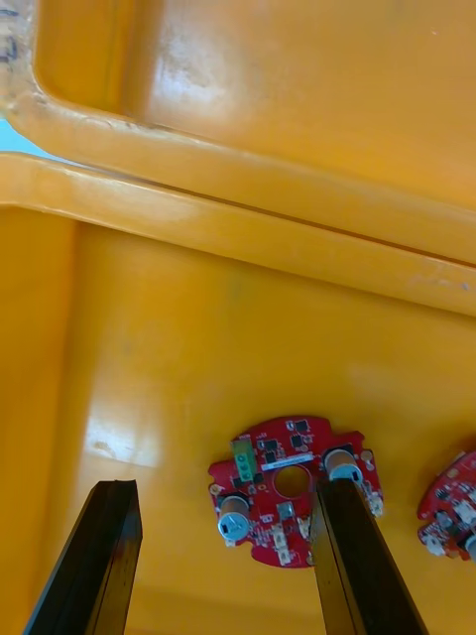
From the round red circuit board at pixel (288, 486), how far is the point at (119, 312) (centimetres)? Roughly 13.2 cm.
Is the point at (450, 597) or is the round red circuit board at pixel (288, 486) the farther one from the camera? The point at (450, 597).
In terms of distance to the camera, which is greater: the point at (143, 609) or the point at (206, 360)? The point at (143, 609).
